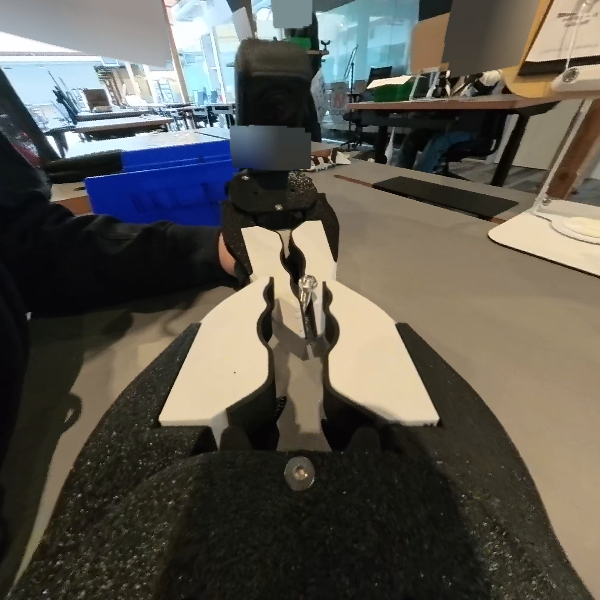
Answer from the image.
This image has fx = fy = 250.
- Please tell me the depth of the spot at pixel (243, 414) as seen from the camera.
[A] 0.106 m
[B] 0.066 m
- B
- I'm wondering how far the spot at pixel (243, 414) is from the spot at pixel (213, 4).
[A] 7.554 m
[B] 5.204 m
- A
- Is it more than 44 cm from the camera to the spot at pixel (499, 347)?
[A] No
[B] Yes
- A
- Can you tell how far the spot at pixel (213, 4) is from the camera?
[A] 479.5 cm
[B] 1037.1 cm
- A
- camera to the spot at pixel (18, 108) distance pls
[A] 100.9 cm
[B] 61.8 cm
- A
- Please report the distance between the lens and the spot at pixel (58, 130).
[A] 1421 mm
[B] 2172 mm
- B
